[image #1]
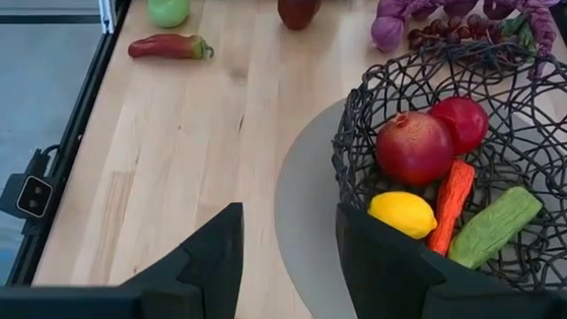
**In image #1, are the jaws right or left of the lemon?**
left

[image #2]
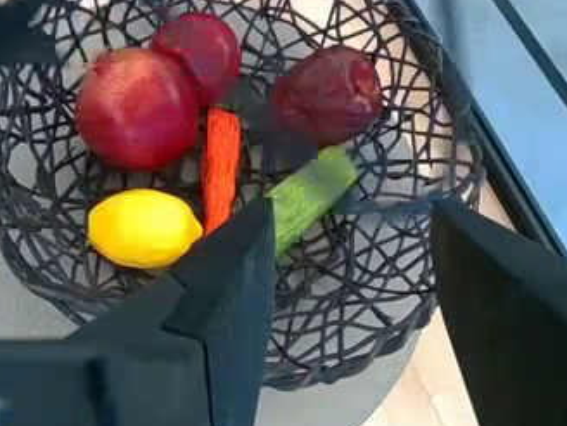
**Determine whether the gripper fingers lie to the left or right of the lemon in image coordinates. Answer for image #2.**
right

